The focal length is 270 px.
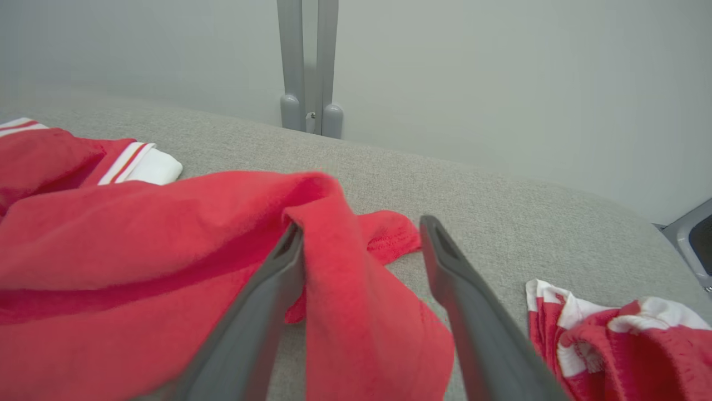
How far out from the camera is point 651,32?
1.250 feet

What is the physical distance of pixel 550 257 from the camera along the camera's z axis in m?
0.218

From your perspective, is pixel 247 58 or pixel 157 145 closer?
pixel 157 145

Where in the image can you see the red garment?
(110, 233)

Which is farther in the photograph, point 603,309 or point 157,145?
point 157,145

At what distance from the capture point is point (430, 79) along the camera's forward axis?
0.479 meters

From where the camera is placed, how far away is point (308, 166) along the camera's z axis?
0.251m

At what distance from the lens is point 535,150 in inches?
22.18

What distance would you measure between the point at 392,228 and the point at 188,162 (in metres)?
0.180

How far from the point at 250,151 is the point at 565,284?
0.284 metres

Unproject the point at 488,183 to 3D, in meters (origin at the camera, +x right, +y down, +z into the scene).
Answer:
(0.134, -0.015, 0.276)

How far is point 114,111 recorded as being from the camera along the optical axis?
0.916ft

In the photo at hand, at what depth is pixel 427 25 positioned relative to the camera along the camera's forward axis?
416 mm

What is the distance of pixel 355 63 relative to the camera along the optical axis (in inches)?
18.71

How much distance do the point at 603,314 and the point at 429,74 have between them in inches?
16.60

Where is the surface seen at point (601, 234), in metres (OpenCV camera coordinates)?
(0.230, 0.034, 0.250)

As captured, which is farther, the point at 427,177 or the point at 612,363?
the point at 427,177

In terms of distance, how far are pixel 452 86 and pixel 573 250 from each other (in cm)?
35.2
